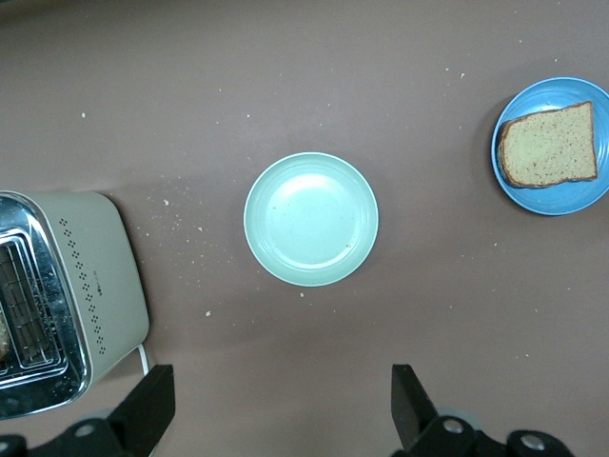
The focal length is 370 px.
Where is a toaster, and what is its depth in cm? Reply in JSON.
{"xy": [74, 314], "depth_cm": 39.9}
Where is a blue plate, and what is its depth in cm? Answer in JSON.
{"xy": [557, 92], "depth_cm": 53.8}
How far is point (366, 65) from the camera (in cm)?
54.0
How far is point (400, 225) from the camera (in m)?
0.566
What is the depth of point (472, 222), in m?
0.566
